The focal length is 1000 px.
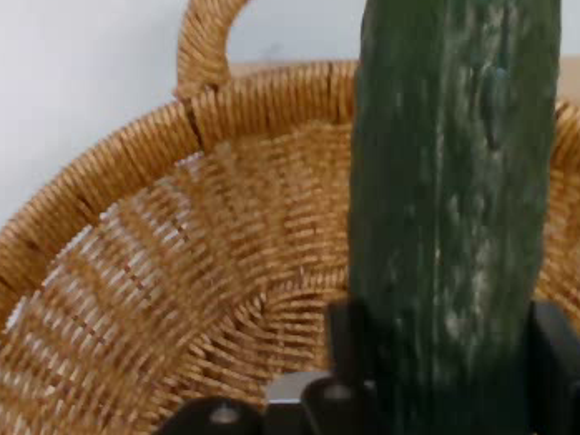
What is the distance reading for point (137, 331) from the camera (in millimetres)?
367

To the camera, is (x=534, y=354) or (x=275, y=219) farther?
(x=275, y=219)

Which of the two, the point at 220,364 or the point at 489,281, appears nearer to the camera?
the point at 489,281

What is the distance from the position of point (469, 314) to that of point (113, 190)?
200mm

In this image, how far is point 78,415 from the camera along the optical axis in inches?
14.08

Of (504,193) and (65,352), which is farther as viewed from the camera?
(65,352)

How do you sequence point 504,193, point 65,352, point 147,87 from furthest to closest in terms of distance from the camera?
point 147,87 → point 65,352 → point 504,193

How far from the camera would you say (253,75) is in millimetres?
329

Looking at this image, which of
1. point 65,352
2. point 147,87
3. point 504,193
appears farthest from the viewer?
point 147,87

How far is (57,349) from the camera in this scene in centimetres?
35.3

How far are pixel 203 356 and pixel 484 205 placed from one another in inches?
8.70

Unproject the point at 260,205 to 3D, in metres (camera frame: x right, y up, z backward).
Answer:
(-0.011, 0.005, -0.363)

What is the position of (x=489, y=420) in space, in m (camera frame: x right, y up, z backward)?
(0.033, -0.033, -0.168)

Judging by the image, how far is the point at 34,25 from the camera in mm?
508

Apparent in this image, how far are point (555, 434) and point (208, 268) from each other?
0.227 meters

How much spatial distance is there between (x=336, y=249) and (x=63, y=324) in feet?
0.330

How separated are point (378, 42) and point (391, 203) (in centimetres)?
2.6

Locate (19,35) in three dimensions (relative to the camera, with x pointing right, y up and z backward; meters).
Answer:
(-0.138, 0.093, -0.508)

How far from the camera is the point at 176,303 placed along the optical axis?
36.9cm

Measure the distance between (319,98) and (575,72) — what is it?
129 millimetres

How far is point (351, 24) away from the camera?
0.454 metres

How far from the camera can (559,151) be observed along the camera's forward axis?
0.306 meters

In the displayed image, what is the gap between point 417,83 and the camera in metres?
0.157
